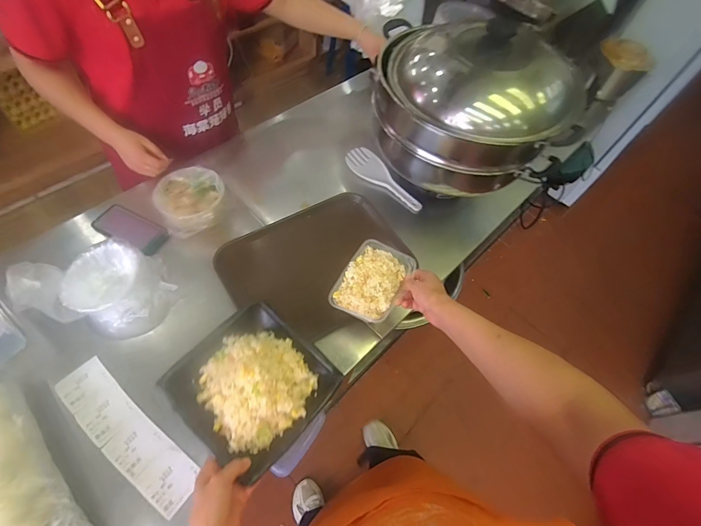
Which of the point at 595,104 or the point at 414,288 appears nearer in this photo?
the point at 414,288

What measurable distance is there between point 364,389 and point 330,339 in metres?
0.58

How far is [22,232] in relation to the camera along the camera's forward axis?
5.894 ft

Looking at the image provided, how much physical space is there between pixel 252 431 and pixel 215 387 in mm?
93

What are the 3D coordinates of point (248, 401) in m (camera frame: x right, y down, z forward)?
(-0.152, 0.205, 0.536)

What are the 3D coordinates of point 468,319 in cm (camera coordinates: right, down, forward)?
(17.8, 8.5, 54.6)

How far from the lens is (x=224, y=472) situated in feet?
1.57

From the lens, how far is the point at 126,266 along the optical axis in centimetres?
72.4

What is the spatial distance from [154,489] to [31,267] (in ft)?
1.68

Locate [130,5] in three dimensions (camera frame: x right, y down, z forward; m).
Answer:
(-0.429, -0.501, 0.705)

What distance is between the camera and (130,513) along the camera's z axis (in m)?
0.59

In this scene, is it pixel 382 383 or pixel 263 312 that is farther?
pixel 382 383

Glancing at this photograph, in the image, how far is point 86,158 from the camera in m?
2.11

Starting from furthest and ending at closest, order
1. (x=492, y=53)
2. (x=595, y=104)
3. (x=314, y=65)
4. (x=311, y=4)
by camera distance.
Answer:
1. (x=314, y=65)
2. (x=595, y=104)
3. (x=311, y=4)
4. (x=492, y=53)

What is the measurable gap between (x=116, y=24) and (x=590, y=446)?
3.318 ft

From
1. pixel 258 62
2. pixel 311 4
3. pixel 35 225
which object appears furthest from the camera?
pixel 258 62

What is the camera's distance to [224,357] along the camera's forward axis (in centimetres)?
58.3

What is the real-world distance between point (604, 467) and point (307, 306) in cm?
70.7

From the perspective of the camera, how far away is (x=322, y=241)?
2.975ft

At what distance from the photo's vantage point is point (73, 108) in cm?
78.0

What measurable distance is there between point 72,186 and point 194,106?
4.515ft

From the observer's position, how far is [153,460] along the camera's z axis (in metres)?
0.60

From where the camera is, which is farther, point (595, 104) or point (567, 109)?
point (595, 104)
